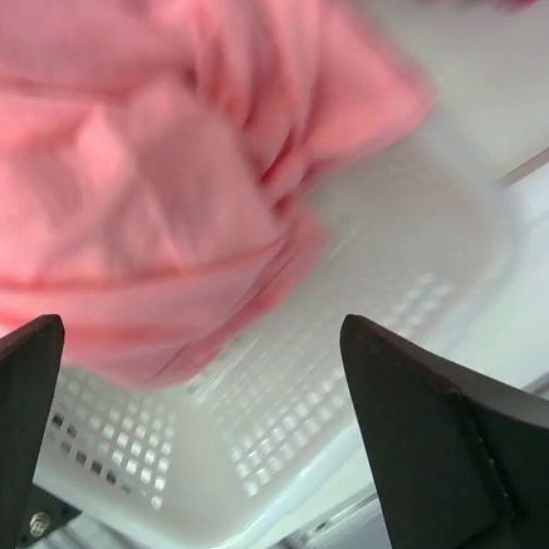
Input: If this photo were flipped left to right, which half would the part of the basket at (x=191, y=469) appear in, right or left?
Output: Right.
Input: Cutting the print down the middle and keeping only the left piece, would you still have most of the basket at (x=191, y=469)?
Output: Yes.
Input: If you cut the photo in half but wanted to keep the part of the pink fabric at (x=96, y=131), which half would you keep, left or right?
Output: Left.
